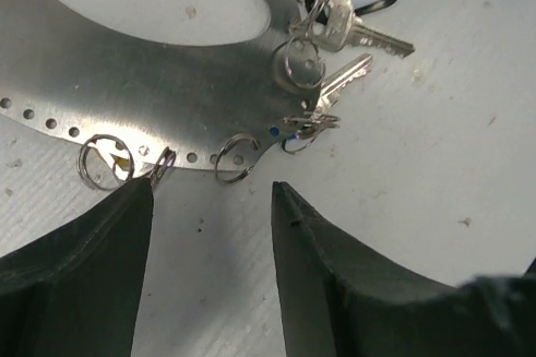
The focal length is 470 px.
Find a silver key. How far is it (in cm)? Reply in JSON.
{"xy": [346, 32], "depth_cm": 21.5}
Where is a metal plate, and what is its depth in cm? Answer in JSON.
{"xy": [88, 81], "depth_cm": 19.5}
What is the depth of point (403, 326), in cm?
4.5
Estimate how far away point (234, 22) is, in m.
0.208
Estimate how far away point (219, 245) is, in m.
0.196
